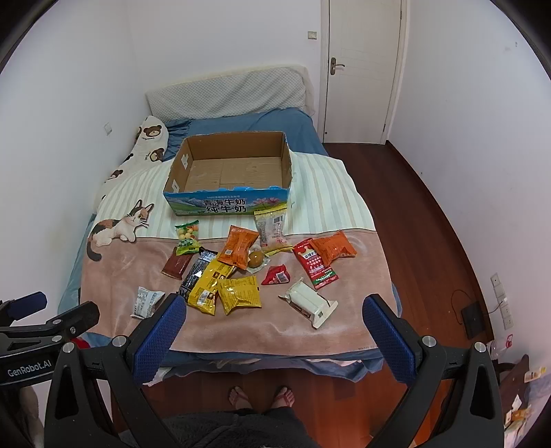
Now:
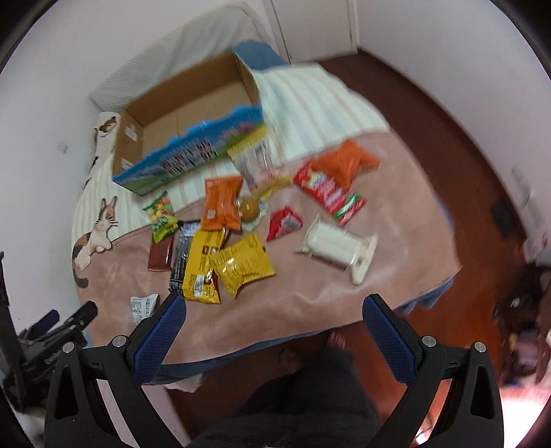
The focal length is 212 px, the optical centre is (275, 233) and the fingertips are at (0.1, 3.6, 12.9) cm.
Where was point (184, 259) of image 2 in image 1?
[197, 275]
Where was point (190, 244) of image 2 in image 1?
[205, 266]
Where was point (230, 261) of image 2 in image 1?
[231, 289]
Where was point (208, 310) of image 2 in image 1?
[203, 317]
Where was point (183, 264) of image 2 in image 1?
[196, 278]
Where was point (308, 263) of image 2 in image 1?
[285, 306]
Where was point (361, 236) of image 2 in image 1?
[327, 299]
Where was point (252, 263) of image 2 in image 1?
[247, 294]
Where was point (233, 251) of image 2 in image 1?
[236, 282]
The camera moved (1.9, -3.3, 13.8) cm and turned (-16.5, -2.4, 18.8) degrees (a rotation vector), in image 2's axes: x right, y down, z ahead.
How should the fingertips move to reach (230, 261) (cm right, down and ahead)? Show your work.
Match in image 1: (231, 289)
Lens distortion: too large to triangulate
Depth by eye ≈ 31.7 cm
Right of the camera = (x - centre x) · depth / focal length = (230 - 275) · 31.7 / 212 = -6.7 cm
Down from the camera = (y - centre y) · depth / focal length = (261 - 233) · 31.7 / 212 = 4.2 cm
From the fingertips = (right, down, depth) - fingertips = (-6.7, 4.2, 31.7) - (0.1, 3.6, 12.9) = (-6.8, 0.6, 18.8) cm
Between the fingers? no
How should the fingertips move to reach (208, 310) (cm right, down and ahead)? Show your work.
Match in image 1: (203, 317)
Lens distortion: too large to triangulate
Depth by eye ≈ 31.7 cm
Right of the camera ≈ -10.8 cm
Down from the camera ≈ 12.5 cm
From the fingertips = (right, down, depth) - fingertips = (-10.8, 12.5, 31.7) - (0.1, 3.6, 12.9) = (-10.9, 8.9, 18.8) cm
Between the fingers? no
